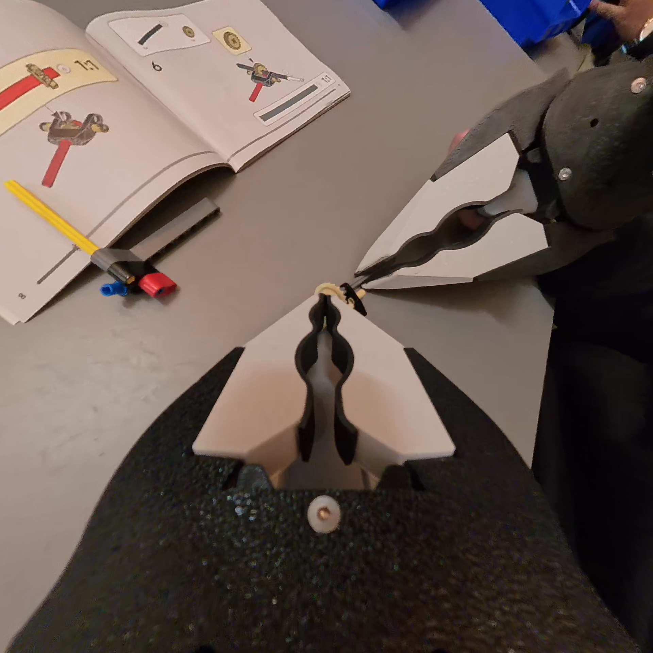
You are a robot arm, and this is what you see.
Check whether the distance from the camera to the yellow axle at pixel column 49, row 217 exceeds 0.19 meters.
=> no
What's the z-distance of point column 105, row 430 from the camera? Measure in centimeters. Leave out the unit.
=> 11.1
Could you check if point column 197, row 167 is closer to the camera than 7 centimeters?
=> no
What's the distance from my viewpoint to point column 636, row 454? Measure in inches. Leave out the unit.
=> 7.6
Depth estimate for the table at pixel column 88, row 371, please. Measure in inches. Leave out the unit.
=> 4.5
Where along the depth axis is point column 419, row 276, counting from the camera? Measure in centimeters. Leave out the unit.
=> 16.1
